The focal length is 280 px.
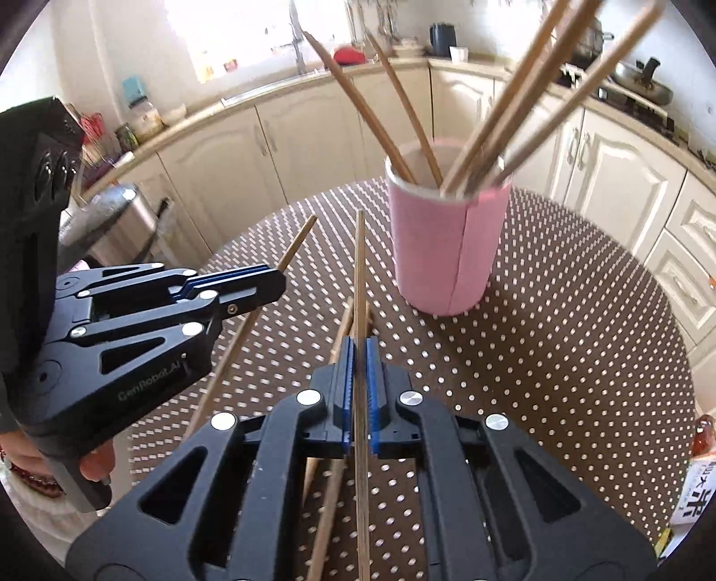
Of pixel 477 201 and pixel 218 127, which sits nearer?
pixel 477 201

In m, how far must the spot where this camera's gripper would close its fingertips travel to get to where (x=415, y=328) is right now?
0.086

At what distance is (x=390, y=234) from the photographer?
0.281 m

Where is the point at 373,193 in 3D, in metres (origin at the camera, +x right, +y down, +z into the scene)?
(0.018, -0.105, 0.339)

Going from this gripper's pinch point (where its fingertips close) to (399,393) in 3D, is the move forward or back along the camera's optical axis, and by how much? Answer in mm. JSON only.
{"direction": "back", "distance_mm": 47}

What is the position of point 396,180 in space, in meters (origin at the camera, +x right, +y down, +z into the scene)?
(0.021, -0.055, 0.151)

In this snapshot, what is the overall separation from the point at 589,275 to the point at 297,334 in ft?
0.919

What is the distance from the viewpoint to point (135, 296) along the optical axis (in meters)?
0.101

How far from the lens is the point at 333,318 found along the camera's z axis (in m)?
0.222

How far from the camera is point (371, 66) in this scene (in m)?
0.944

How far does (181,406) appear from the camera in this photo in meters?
0.177

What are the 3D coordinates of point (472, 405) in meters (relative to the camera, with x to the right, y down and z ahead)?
(0.074, 0.085, 0.157)

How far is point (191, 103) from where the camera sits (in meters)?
1.074

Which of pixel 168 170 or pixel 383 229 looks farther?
pixel 168 170

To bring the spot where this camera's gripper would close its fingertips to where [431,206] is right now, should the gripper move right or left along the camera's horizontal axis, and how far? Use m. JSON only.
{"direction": "right", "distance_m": 0.037}

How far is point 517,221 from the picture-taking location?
0.267 m

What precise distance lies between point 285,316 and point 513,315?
191 mm

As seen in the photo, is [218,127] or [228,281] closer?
[228,281]

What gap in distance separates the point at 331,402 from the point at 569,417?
0.174 meters

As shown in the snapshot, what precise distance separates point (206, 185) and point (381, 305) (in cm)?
104.0

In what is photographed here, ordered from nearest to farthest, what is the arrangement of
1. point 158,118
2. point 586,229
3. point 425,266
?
point 425,266
point 586,229
point 158,118

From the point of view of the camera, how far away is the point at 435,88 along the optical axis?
1.100m

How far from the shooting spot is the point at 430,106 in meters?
1.198

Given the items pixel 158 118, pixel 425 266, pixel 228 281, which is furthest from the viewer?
pixel 158 118

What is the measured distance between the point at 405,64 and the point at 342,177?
2.102 ft

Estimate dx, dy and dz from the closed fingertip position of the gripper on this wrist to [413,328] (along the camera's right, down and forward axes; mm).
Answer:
(40, 3, 76)

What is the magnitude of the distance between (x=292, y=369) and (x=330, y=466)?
0.261 feet
